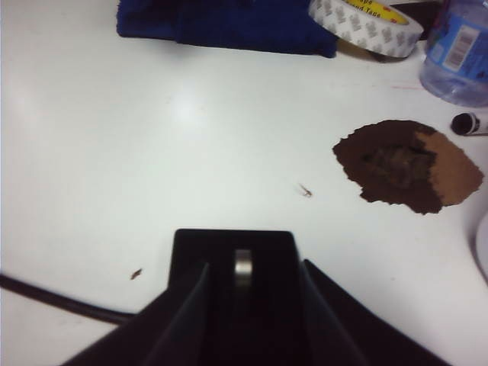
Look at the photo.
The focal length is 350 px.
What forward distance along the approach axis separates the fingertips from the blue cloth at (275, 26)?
24.1 cm.
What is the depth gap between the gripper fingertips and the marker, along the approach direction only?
13.5 cm.
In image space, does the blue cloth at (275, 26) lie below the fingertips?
No.
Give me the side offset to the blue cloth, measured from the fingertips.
Right 2.6 cm.
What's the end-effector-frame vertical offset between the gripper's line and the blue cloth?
Up 4.2 cm.
